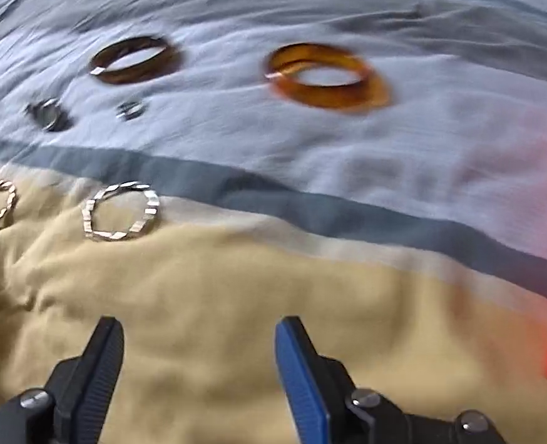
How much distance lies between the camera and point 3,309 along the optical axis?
14.9 cm

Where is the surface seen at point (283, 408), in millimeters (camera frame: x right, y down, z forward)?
(6, 68, 130)

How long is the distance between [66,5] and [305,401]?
0.56 metres

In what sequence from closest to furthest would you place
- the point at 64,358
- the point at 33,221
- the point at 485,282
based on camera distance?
the point at 64,358 < the point at 485,282 < the point at 33,221

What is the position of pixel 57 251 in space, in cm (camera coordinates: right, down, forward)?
(-10.8, 1.5, 17.2)

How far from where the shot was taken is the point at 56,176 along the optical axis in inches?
8.19

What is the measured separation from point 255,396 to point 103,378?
0.206ft

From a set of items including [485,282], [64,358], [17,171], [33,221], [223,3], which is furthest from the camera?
[223,3]

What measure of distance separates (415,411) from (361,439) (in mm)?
66

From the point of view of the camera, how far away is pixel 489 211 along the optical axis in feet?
0.60

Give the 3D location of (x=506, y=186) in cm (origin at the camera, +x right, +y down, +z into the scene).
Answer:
(13.6, -2.0, 19.1)

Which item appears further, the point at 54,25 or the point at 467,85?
the point at 54,25

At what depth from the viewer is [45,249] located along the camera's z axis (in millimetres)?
173

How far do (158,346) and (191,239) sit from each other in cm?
5.2

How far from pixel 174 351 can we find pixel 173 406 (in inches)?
0.88

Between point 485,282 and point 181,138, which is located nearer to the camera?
point 485,282

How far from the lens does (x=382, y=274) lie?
0.16 m

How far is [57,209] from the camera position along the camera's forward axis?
0.19m

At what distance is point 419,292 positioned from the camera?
15.5 centimetres

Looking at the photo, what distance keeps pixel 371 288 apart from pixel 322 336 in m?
0.03

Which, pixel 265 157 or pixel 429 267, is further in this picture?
pixel 265 157

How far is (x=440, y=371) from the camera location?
132 millimetres

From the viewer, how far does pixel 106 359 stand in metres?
0.09
